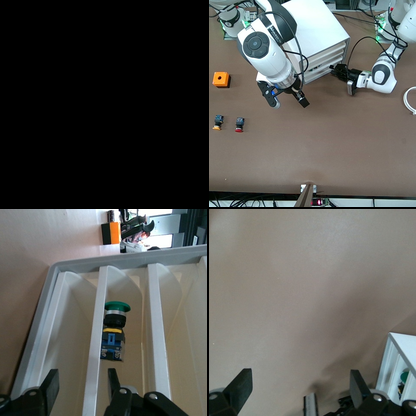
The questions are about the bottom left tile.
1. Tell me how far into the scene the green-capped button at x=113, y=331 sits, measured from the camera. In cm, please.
Approximately 21.1 cm.
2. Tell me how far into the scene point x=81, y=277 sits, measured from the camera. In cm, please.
Approximately 25.8 cm.
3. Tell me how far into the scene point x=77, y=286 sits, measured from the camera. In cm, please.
Approximately 26.3 cm.
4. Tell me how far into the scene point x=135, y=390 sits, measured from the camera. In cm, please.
Approximately 27.5 cm.
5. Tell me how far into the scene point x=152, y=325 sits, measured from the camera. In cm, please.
Approximately 19.0 cm.
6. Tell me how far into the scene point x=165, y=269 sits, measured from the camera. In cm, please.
Approximately 23.7 cm.
